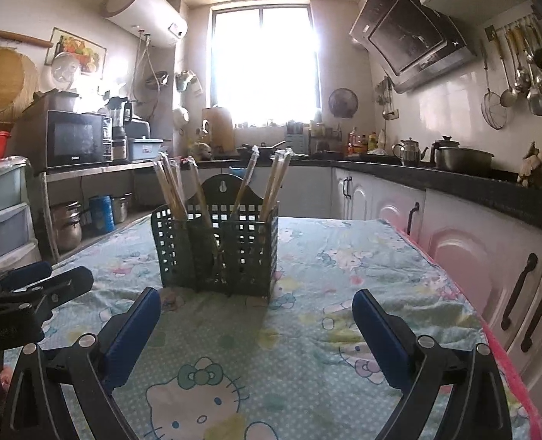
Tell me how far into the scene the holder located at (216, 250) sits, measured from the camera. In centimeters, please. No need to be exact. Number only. 31
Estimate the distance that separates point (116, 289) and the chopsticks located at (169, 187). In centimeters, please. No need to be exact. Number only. 19
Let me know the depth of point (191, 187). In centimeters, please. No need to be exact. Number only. 180
